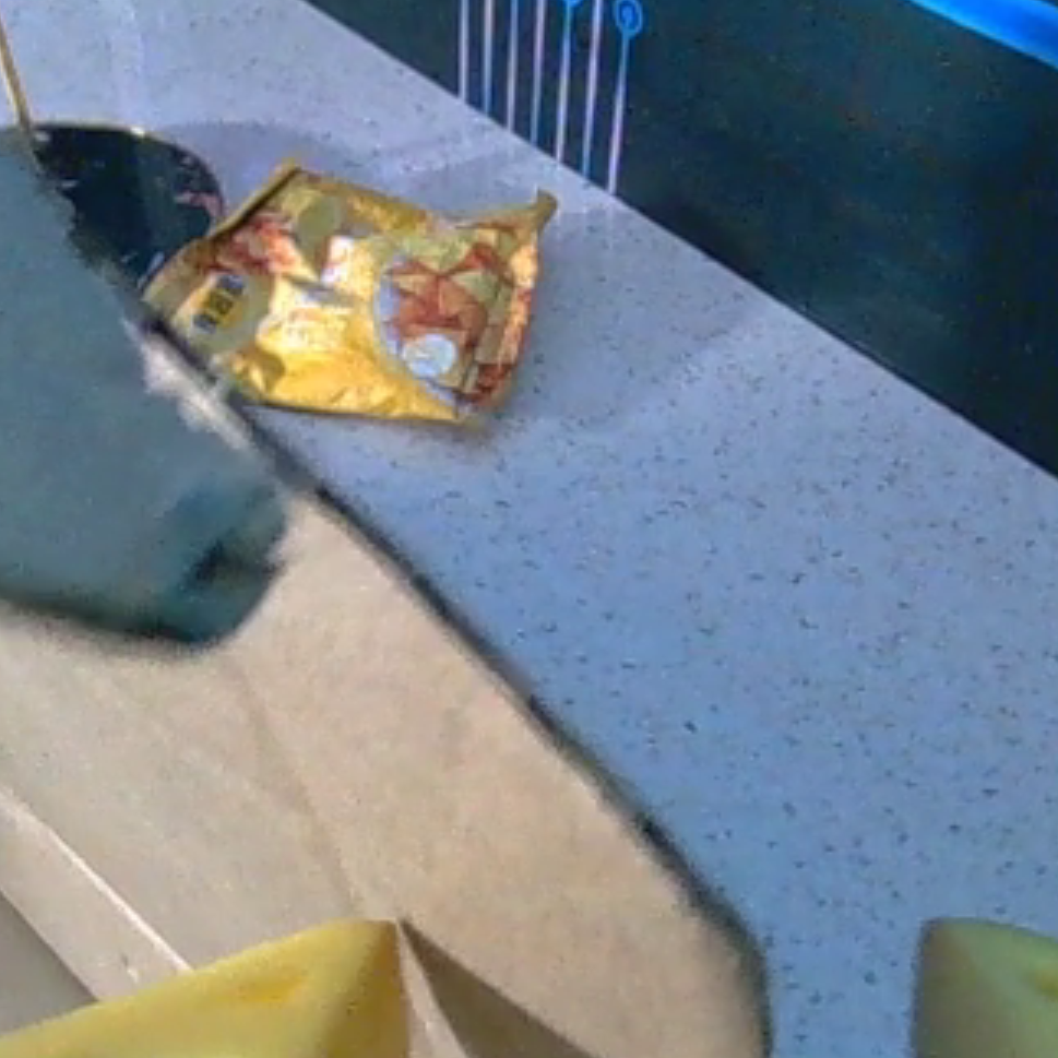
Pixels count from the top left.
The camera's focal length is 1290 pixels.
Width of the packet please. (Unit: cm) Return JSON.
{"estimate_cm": 14.3}

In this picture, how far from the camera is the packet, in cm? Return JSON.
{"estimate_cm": 48.2}

